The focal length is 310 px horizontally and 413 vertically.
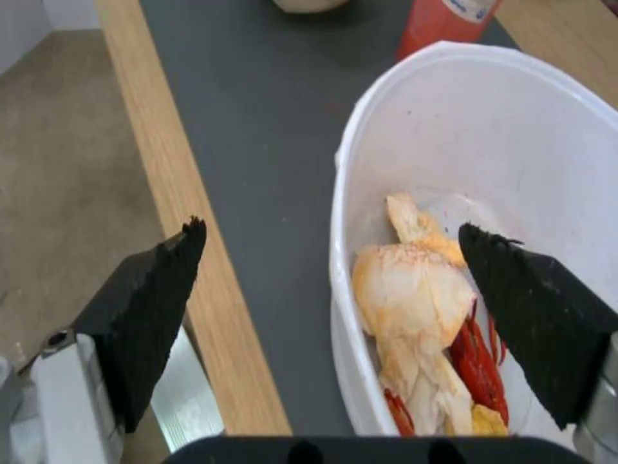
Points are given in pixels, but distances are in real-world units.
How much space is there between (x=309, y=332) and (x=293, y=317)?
1.4cm

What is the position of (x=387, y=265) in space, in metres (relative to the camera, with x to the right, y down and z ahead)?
(0.050, 0.017, 0.200)

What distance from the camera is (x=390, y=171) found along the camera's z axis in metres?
0.237

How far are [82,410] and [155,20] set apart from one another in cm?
29.1

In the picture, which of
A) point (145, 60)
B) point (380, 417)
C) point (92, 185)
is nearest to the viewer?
point (380, 417)

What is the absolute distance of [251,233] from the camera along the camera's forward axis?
0.761 ft

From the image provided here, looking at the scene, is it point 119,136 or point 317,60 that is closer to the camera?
point 317,60

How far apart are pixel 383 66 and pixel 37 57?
133.2 centimetres

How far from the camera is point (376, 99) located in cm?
17.5

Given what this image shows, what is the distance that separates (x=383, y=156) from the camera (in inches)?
8.71

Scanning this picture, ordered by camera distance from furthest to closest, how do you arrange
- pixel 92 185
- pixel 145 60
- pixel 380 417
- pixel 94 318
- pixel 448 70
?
pixel 92 185 → pixel 145 60 → pixel 448 70 → pixel 380 417 → pixel 94 318

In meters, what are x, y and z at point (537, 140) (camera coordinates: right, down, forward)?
(0.163, -0.047, 0.221)

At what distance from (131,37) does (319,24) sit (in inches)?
6.83

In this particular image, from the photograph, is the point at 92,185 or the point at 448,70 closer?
the point at 448,70

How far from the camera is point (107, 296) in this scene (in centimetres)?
8.2

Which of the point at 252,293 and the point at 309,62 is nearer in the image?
the point at 252,293

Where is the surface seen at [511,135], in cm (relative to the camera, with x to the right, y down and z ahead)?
(14.8, -5.1, 22.7)

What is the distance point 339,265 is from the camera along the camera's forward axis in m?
0.125

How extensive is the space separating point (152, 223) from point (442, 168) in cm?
94.4

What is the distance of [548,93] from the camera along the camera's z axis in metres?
0.205

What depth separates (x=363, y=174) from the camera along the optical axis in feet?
0.679

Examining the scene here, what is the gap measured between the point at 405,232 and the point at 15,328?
1.053 m

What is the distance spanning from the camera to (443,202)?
269mm
